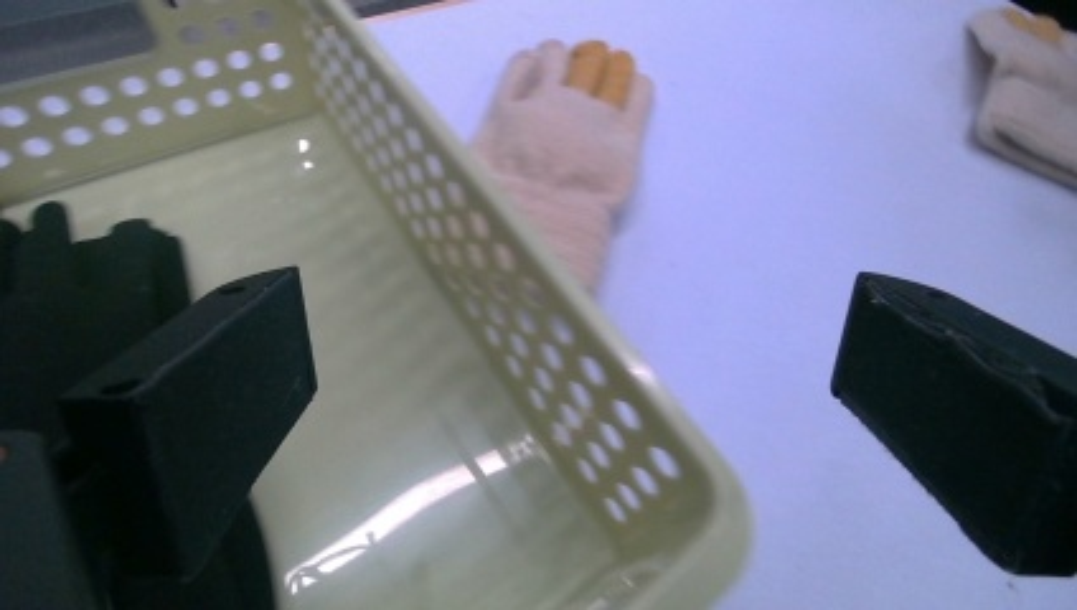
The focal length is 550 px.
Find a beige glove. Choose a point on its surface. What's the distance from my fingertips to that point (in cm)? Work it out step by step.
Where the fingertips would meet: at (588, 315), depth ≈ 11.2 cm
Beige glove: at (560, 141), depth ≈ 26.3 cm
Ahead = object depth - fingertip depth = 26.3 - 11.2 = 15.1 cm
Right of the fingertips ≈ 0.0 cm
Down from the fingertips ≈ -8.0 cm
Total distance = √(ahead² + right² + down²) = √(15.1² + 0.0² + (-8.0)²) = 17.1 cm
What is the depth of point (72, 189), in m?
0.24
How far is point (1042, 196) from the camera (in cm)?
32.9
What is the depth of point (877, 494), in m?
0.21
